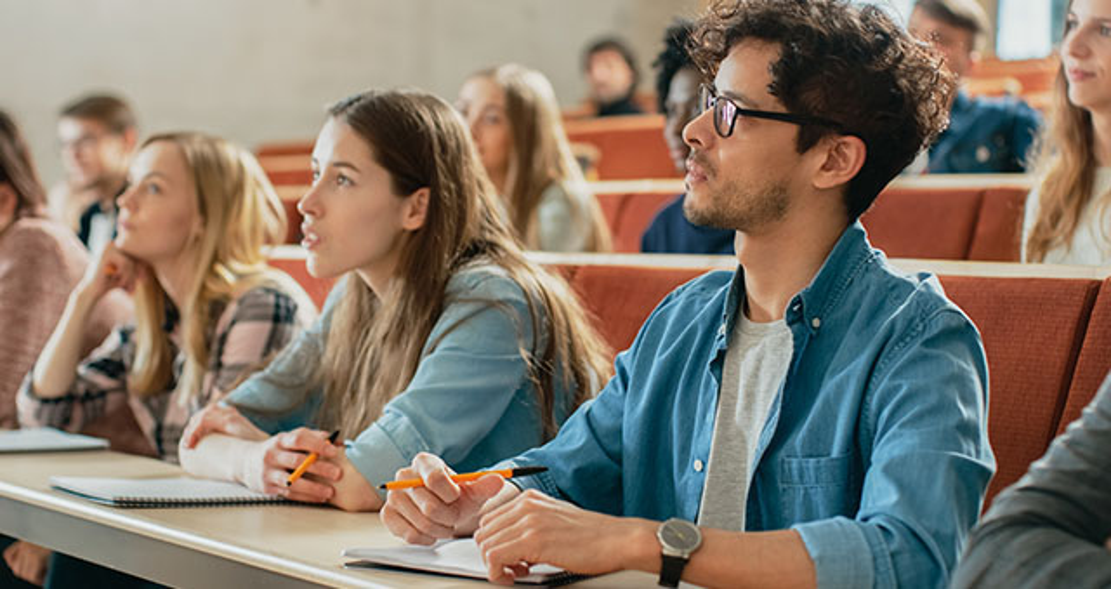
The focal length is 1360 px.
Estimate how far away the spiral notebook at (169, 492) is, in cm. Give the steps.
Edges: (50, 479), (285, 500)
Real size ≈ 29.5 cm
Size in pixels = √((285 − 50)² + (500 − 479)²) = 236 px
Distance from the camera = focal length × real size / size in pixels = 1360 × 29.5 / 236 = 170.0 cm
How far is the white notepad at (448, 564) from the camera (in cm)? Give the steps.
Edges: (347, 549), (581, 578)
Real size ≈ 22.1 cm
Size in pixels = √((581 − 347)² + (578 − 549)²) = 236 px
Distance from the camera = focal length × real size / size in pixels = 1360 × 22.1 / 236 = 127.4 cm
